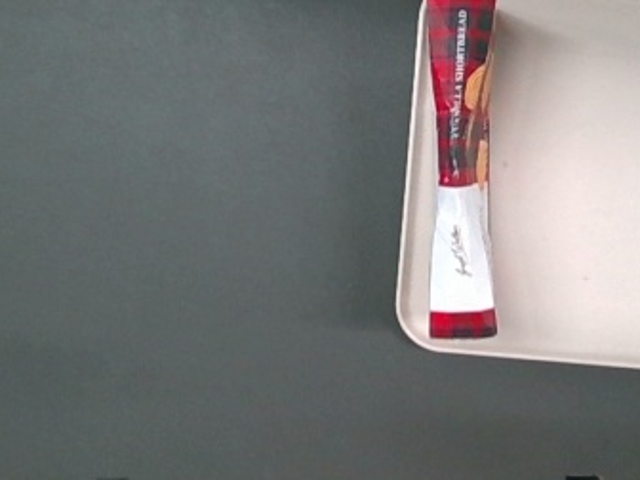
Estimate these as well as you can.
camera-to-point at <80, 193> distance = 55.5 centimeters
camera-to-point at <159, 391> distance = 56.2 centimeters
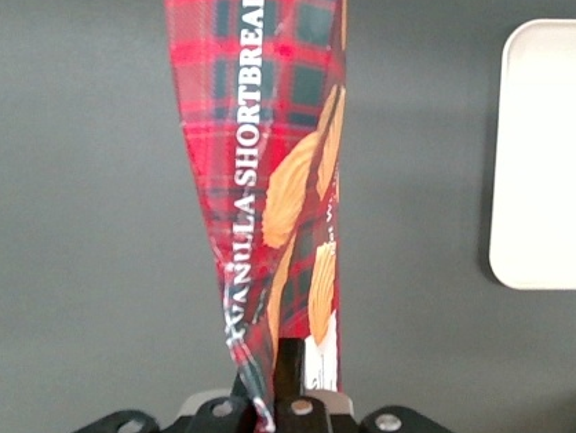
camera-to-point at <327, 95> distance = 11.5 centimeters
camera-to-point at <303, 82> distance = 11.0 centimeters
